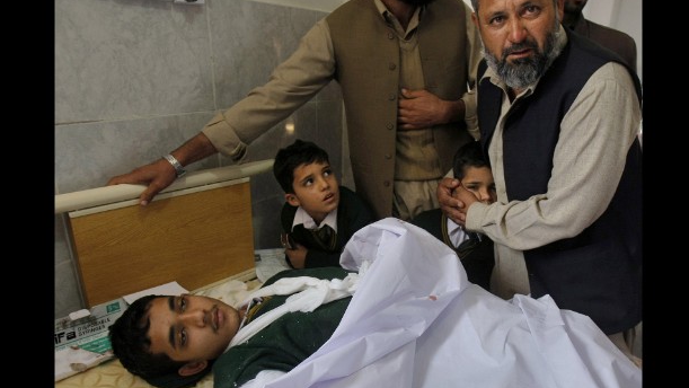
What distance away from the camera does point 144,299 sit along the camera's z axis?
1.26m

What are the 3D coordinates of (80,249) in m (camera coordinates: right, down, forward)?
(-0.79, 0.17, 1.34)

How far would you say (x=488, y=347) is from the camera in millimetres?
1023

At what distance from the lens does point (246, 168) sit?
1694 millimetres

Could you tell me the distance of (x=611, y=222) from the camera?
117 cm

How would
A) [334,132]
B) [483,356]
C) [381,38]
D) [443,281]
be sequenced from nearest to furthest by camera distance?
[483,356] < [443,281] < [381,38] < [334,132]

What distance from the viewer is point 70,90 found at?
4.33 feet

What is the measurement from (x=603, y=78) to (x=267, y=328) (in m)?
1.04

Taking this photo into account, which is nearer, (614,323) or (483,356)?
(483,356)

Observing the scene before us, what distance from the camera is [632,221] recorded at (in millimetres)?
1182

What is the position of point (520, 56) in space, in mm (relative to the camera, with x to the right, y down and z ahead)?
(464, -361, 1174)

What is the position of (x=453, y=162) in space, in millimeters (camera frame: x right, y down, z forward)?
(411, -116, 1674)

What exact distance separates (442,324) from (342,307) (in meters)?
0.26

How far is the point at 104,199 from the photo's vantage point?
1332mm

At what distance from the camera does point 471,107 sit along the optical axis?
172cm

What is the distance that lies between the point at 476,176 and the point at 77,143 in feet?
4.21

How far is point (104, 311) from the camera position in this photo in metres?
1.38

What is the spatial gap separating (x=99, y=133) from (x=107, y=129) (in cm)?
3

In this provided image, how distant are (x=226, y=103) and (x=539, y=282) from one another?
50.9 inches

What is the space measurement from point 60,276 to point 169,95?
685 millimetres

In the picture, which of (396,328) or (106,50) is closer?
(396,328)

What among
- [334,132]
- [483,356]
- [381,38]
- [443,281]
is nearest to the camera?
[483,356]

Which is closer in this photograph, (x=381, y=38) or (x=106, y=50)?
(x=106, y=50)
